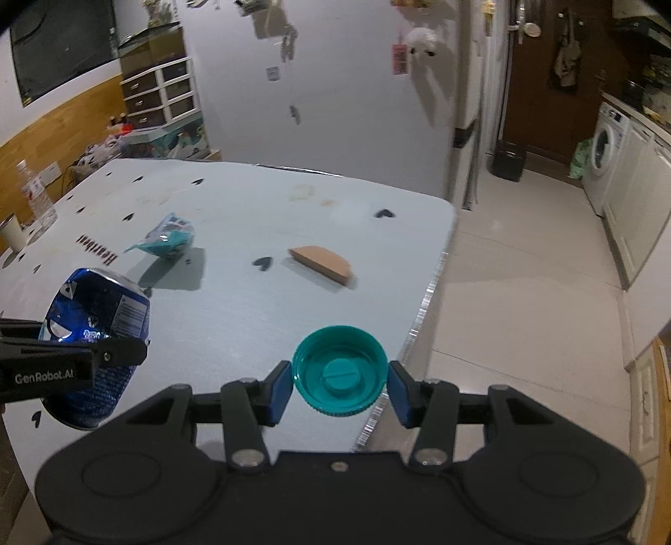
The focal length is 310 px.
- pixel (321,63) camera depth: 33.2 inches
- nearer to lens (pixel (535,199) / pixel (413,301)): pixel (413,301)
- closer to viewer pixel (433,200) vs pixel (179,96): pixel (433,200)
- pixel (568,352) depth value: 41.1 inches
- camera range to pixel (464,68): 27.3 inches
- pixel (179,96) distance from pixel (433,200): 50.2 inches
